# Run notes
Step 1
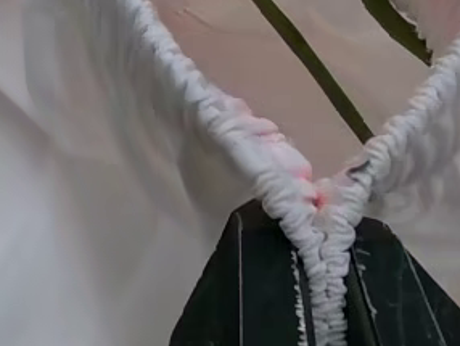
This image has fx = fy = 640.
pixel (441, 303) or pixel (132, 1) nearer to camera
pixel (441, 303)
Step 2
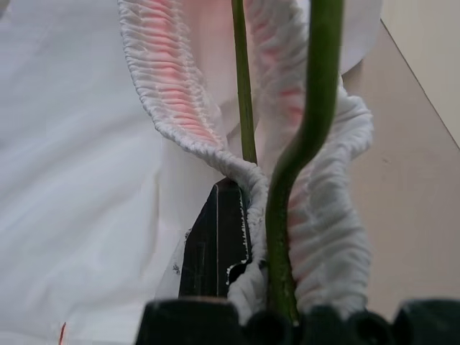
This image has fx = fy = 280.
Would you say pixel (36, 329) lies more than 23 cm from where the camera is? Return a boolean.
false
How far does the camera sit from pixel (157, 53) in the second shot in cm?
11.1 cm
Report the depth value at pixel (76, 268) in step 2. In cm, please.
16.8 cm
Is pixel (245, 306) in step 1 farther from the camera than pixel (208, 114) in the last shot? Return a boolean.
false
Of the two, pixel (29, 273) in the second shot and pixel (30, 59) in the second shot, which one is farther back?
pixel (30, 59) in the second shot
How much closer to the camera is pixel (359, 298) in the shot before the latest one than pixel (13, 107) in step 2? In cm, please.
13.1 cm
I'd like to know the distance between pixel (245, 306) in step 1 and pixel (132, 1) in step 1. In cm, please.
5.2 cm
